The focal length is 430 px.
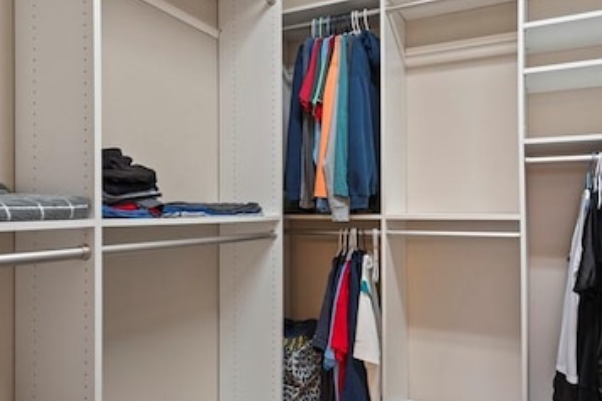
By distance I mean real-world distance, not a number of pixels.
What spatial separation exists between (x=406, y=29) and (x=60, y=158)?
6.17 feet

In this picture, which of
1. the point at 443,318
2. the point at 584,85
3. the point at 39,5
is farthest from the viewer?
the point at 443,318

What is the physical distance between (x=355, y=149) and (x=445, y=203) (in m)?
0.65

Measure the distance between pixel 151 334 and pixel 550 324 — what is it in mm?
1873

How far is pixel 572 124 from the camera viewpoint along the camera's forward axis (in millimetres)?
1979

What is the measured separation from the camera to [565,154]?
1987 millimetres

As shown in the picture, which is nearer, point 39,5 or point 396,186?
point 39,5

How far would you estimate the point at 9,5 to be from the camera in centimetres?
143

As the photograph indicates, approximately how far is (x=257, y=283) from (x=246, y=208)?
0.40 meters

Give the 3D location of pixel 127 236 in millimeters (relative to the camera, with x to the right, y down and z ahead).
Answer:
(-665, 140, 1793)

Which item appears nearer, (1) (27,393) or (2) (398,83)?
(1) (27,393)

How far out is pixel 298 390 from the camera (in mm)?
2208

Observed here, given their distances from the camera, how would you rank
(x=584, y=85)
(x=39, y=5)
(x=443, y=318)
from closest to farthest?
(x=39, y=5), (x=584, y=85), (x=443, y=318)

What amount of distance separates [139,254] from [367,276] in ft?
3.27

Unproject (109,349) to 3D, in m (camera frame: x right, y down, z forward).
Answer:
(-0.70, 0.56, 1.71)

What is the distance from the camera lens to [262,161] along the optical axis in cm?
206

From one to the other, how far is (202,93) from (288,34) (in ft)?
2.55

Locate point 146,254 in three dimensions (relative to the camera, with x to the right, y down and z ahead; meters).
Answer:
(-0.62, 0.22, 1.87)

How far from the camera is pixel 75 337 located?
1286 millimetres

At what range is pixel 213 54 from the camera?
2193 mm

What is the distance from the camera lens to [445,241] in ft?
7.55

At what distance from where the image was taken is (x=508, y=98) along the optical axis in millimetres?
2123

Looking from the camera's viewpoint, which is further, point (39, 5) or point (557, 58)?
point (557, 58)
